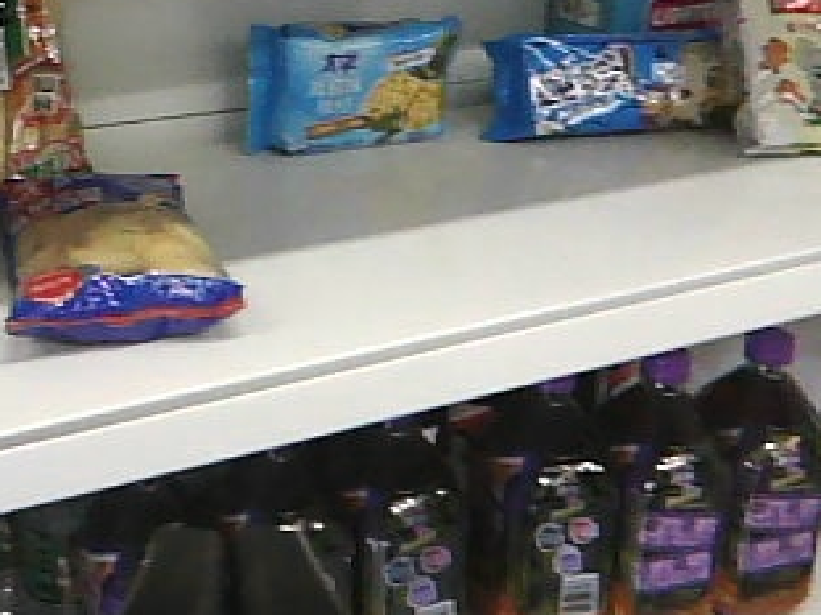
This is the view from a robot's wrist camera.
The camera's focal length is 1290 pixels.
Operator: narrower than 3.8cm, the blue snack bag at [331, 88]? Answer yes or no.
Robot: No.
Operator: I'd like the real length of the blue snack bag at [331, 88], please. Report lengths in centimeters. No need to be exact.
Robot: 14cm.
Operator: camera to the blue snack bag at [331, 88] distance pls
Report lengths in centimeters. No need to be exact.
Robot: 88cm.
